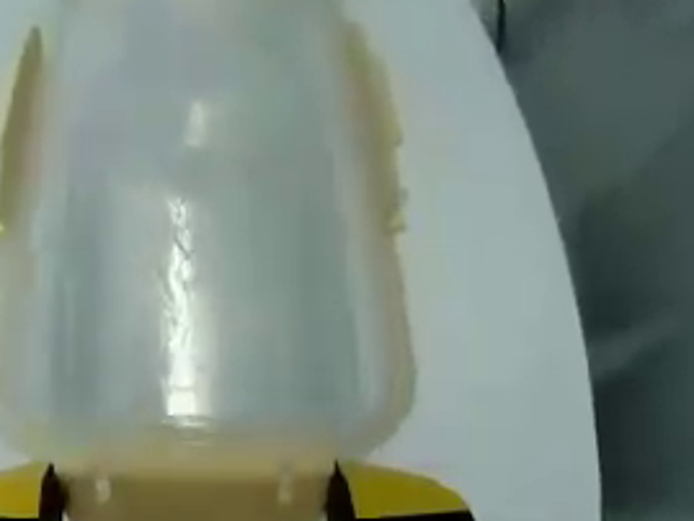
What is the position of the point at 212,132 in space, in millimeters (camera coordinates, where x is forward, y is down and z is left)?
(199, -48, 50)

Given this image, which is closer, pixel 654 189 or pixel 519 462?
pixel 519 462

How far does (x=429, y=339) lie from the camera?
23.9 centimetres

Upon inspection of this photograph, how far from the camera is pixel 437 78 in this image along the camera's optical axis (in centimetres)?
29.7

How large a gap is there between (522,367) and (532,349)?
0.011 m

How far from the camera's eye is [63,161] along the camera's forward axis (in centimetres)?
17.9

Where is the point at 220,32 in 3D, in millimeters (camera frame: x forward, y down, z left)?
(205, -93, 48)

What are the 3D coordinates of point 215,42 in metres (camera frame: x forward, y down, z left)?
(0.204, -0.088, 0.050)

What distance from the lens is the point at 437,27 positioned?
0.315m

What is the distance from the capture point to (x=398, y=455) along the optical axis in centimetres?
21.7

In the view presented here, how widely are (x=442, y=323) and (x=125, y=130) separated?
15.7 cm

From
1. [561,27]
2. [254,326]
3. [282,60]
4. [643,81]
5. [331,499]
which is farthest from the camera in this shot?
[561,27]

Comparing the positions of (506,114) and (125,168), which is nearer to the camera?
(125,168)

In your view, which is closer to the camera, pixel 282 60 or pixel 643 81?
pixel 282 60

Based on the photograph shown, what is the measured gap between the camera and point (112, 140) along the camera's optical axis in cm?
18.7

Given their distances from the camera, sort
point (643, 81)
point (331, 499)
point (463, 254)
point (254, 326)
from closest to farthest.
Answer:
point (331, 499), point (254, 326), point (463, 254), point (643, 81)

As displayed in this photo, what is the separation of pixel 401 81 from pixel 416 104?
17 millimetres

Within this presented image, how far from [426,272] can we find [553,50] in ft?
0.639

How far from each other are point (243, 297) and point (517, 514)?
15.7 centimetres

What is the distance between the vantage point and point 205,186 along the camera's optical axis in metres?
0.193

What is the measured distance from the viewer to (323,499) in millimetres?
113

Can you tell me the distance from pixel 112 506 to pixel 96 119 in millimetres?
145

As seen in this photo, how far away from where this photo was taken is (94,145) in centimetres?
18.5
